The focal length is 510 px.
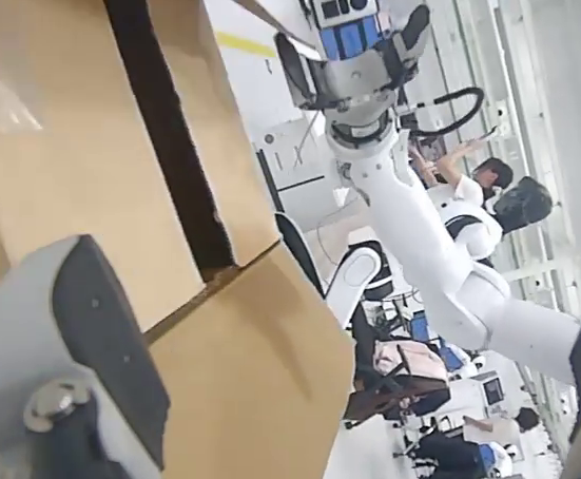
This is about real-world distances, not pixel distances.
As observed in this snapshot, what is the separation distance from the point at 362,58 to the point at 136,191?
0.932 ft

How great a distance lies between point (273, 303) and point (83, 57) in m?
0.199

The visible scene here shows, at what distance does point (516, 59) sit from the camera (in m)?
6.402

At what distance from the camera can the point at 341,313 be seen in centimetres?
223.4

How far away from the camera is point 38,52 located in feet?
0.683

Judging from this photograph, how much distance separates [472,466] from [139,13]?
5.015m

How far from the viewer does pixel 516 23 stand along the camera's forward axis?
6.316 metres

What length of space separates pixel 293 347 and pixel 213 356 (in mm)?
96

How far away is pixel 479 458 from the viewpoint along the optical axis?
4474mm

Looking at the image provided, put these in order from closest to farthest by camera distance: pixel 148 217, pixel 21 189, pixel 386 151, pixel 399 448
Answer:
pixel 21 189
pixel 148 217
pixel 386 151
pixel 399 448

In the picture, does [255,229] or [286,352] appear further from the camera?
[255,229]

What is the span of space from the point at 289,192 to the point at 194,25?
3.022 metres

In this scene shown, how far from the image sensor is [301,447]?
0.272 m

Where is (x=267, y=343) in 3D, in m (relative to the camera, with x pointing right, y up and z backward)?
(-0.014, -0.064, -0.315)

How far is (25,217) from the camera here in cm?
18.3

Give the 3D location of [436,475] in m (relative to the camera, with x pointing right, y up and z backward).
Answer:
(1.313, -2.145, -4.379)

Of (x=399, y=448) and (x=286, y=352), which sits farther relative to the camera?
(x=399, y=448)

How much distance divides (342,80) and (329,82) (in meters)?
0.012

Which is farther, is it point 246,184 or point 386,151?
point 386,151

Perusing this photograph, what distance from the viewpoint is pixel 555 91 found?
20.860ft

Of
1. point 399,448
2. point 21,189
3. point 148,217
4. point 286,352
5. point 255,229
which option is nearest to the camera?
point 21,189

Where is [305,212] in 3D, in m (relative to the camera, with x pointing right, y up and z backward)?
(0.109, 0.182, -3.432)

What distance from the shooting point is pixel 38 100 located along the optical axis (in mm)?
202
